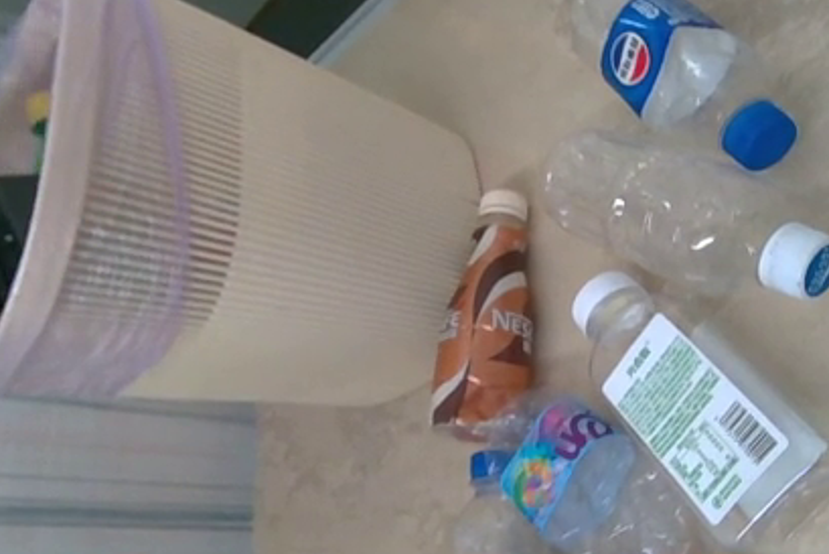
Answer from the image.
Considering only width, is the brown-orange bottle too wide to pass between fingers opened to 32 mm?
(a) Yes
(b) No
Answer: (a) Yes
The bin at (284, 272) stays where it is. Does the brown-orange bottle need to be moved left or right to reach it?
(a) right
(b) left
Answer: (b) left
